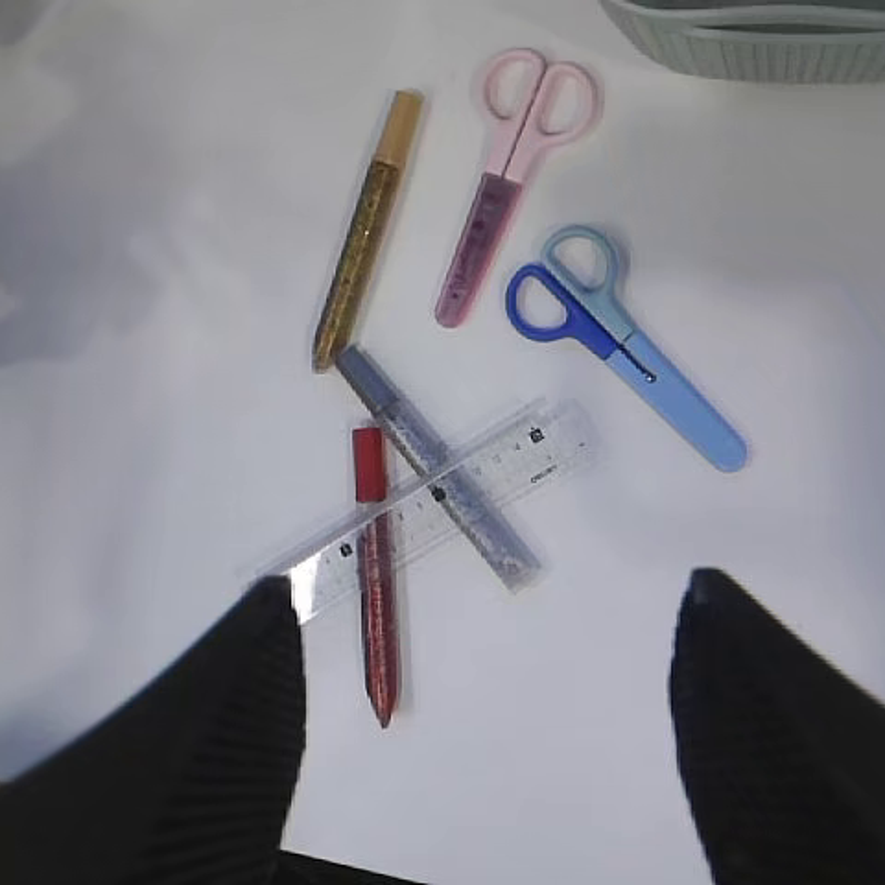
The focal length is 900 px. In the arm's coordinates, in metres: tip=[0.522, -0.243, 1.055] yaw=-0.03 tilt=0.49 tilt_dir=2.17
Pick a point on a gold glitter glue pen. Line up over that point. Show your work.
Gold glitter glue pen: at (386, 170)
Where the gripper would land: (659, 446)
Gap right in the picture ≈ -0.120 m
Gap up in the picture ≈ 0.121 m
Picture right, in the arm's axes = (cos(yaw), sin(yaw)) = (cos(-0.03), sin(-0.03)) = (1.000, -0.030)
Picture up, in the arm's axes = (-sin(yaw), cos(yaw)) = (0.030, 1.000)
Move = gap right × picture right + gap up × picture up = -0.120 × (1.000, -0.030) + 0.121 × (0.030, 1.000) = (-0.116, 0.125) m
New position = tip + move = (0.522, -0.243) + (-0.116, 0.125) = (0.406, -0.118) m
Distance to move = √((-0.116)² + 0.125²) = 0.171 m
Lined up to begin with (within 0.02 m)? 0.171 ≥ 0.02, so no
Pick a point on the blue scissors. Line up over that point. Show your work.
Blue scissors: at (600, 323)
Where the gripper would land: (659, 446)
Gap right in the picture ≈ -0.025 m
Gap up in the picture ≈ 0.052 m
Picture right, in the arm's axes = (cos(yaw), sin(yaw)) = (cos(-0.03), sin(-0.03)) = (1.000, -0.030)
Picture up, in the arm's axes = (-sin(yaw), cos(yaw)) = (0.030, 1.000)
Move = gap right × picture right + gap up × picture up = -0.025 × (1.000, -0.030) + 0.052 × (0.030, 1.000) = (-0.023, 0.053) m
New position = tip + move = (0.522, -0.243) + (-0.023, 0.053) = (0.499, -0.190) m
Distance to move = √((-0.023)² + 0.053²) = 0.058 m
Lined up to begin with (within 0.02 m)? 0.058 ≥ 0.02, so no
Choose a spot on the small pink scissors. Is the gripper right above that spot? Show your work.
Small pink scissors: at (520, 137)
Where the gripper would land: (659, 446)
Gap right in the picture ≈ -0.061 m
Gap up in the picture ≈ 0.134 m
Picture right, in the arm's axes = (cos(yaw), sin(yaw)) = (cos(-0.03), sin(-0.03)) = (1.000, -0.030)
Picture up, in the arm's axes = (-sin(yaw), cos(yaw)) = (0.030, 1.000)
Move = gap right × picture right + gap up × picture up = -0.061 × (1.000, -0.030) + 0.134 × (0.030, 1.000) = (-0.057, 0.136) m
New position = tip + move = (0.522, -0.243) + (-0.057, 0.136) = (0.465, -0.107) m
Distance to move = √((-0.057)² + 0.136²) = 0.147 m
Lined up (within 0.02 m)? 0.147 ≥ 0.02, so no
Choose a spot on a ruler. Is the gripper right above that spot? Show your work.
Ruler: at (537, 447)
Where the gripper would land: (659, 446)
Gap right in the picture ≈ -0.049 m
Gap up in the picture ≈ 0.001 m
Picture right, in the arm's axes = (cos(yaw), sin(yaw)) = (cos(-0.03), sin(-0.03)) = (1.000, -0.030)
Picture up, in the arm's axes = (-sin(yaw), cos(yaw)) = (0.030, 1.000)
Move = gap right × picture right + gap up × picture up = -0.049 × (1.000, -0.030) + 0.001 × (0.030, 1.000) = (-0.049, 0.002) m
New position = tip + move = (0.522, -0.243) + (-0.049, 0.002) = (0.473, -0.241) m
Distance to move = √((-0.049)² + 0.002²) = 0.049 m
Lined up (within 0.02 m)? 0.049 ≥ 0.02, so no
